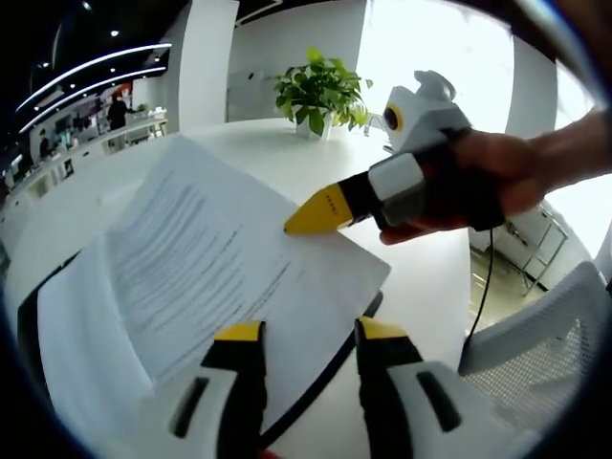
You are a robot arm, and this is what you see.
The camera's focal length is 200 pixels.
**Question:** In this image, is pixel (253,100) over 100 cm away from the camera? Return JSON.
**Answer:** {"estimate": true}

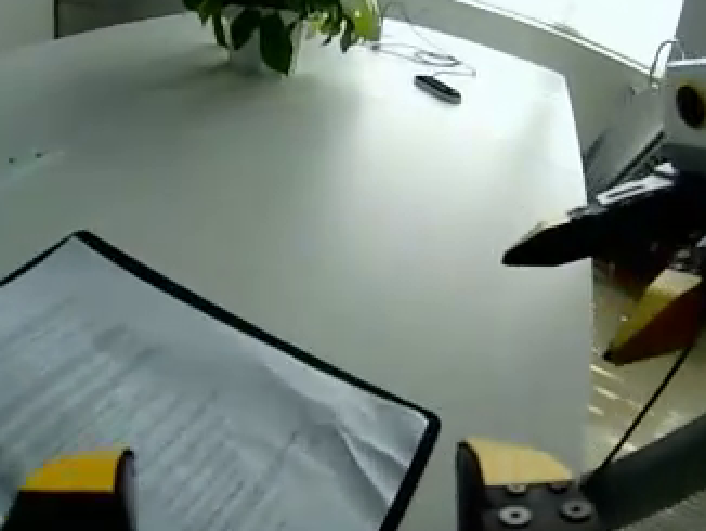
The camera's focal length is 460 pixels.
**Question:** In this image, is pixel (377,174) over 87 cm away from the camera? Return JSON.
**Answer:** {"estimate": false}

